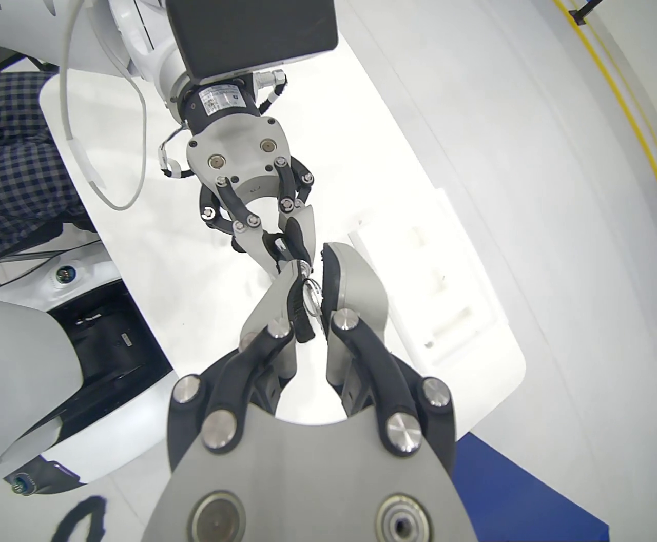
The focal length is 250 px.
Give me the range from the camera to the point at [529, 58]. (Unit: mm) 1467 millimeters
What is the depth value of the point at [579, 312]? (Unit: mm) 1301 millimeters
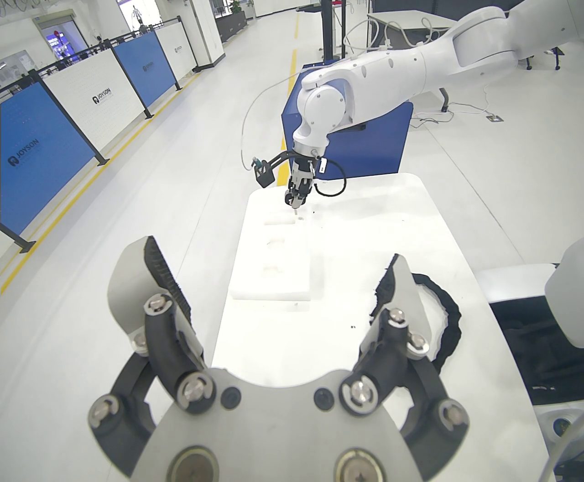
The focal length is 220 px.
Give me the range from the camera to the lock near [449, 314]. (Unit: mm) 432 millimeters
What is the depth value of the blue cabinet near [364, 137]? (Unit: mm) 718 millimeters
